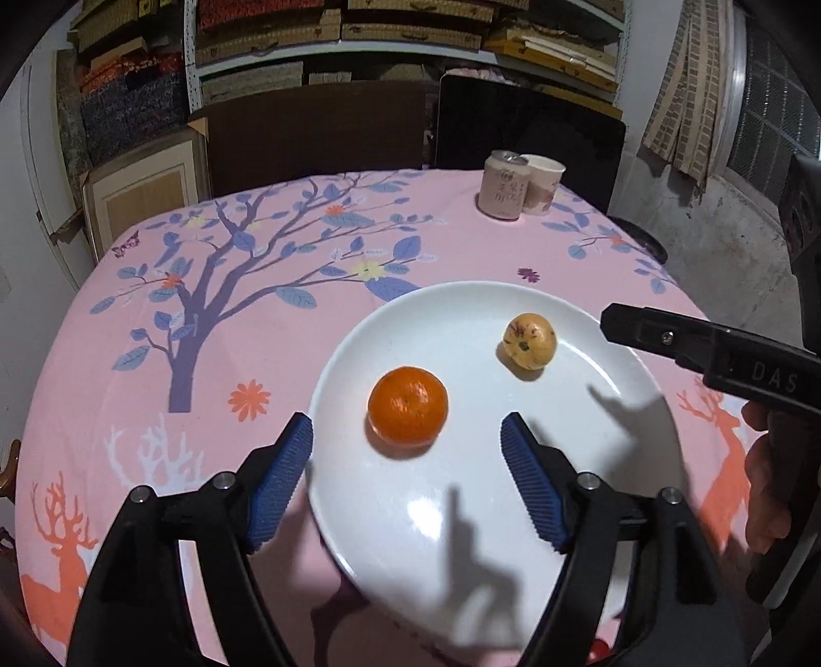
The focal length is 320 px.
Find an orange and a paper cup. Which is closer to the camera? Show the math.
Orange: at (409, 399), depth ≈ 16.6 cm
Paper cup: at (545, 172), depth ≈ 37.6 cm
Depths: 16.6 < 37.6
Closer to the camera: orange
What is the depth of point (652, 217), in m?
1.14
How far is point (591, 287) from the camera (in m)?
0.32
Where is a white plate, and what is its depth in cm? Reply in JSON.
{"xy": [434, 533], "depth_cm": 15.1}
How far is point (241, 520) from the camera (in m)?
0.06
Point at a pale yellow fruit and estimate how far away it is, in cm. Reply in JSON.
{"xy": [528, 341], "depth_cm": 21.1}
